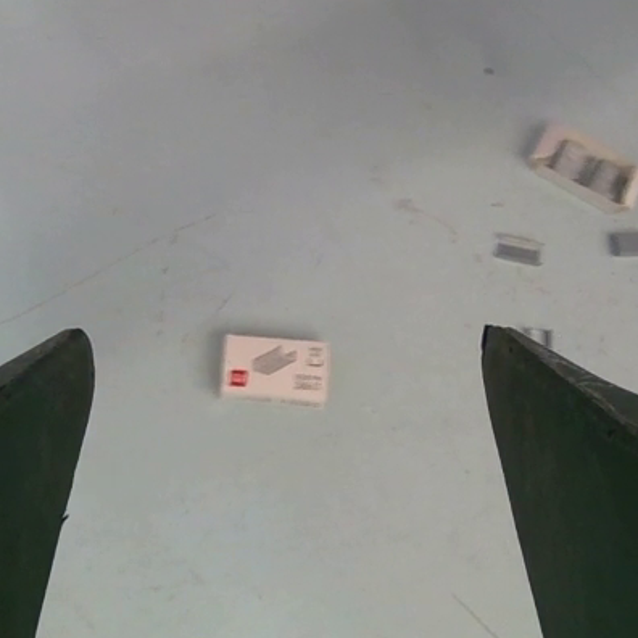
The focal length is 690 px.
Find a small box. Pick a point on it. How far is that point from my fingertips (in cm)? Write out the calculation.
Where the fingertips would meet: at (286, 341), depth ≈ 14.9 cm
Small box: at (273, 368), depth ≈ 35.8 cm
Ahead = object depth - fingertip depth = 35.8 - 14.9 = 20.9 cm
Right of the fingertips ≈ -0.9 cm
Down from the fingertips ≈ 3.9 cm
Total distance = sqrt(ahead^2 + right^2 + down^2) = sqrt(20.9^2 + (-0.9)^2 + 3.9^2) = 21.3 cm
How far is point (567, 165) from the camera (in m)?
0.427
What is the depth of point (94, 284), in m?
0.382
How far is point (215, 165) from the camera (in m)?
0.412
